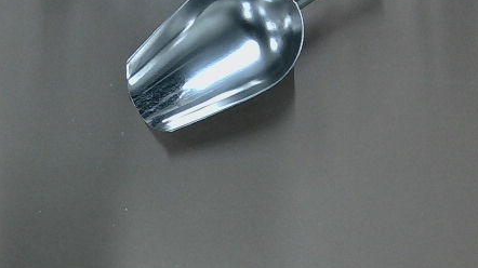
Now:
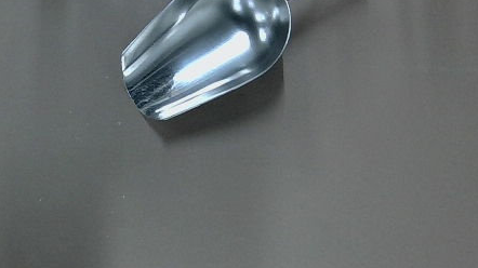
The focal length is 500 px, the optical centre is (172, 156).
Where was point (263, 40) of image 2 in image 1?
[274, 50]
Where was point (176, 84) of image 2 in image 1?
[184, 93]
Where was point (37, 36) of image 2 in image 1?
[40, 41]
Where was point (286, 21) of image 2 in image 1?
[298, 30]
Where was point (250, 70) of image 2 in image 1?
[260, 81]
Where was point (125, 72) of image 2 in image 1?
[131, 81]
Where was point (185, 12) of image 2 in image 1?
[194, 19]
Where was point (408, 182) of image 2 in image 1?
[422, 199]
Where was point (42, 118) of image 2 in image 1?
[44, 126]
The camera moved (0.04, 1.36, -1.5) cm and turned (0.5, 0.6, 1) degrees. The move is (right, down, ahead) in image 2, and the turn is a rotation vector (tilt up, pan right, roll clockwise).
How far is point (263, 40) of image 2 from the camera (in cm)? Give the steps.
Same point in image 1: (274, 50)
Lens distortion: small
Without the rotation = (274, 50) rotated by (-0.5, -0.6, -1) degrees = (267, 53)
Parallax in y = 53 - 40 = 13 px
Pixels from centre = 53 - 156 = -103 px
Depth = (focal length * move down - pixels from centre * move ahead) / parallax = (500 * 1.36 - (-103) * (-1.5)) / 13 = (680 - 154.5) / 13 = 525.5 / 13 = 40.4 cm
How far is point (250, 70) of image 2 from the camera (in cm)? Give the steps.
Same point in image 1: (260, 81)
Lens distortion: small
Without the rotation = (260, 81) rotated by (-0.5, -0.6, -1) degrees = (253, 84)
Parallax in y = 84 - 70 = 14 px
Pixels from centre = 84 - 156 = -72 px
Depth = (focal length * move down - pixels from centre * move ahead) / parallax = (500 * 1.36 - (-72) * (-1.5)) / 14 = (680 - 108) / 14 = 572 / 14 = 40.9 cm
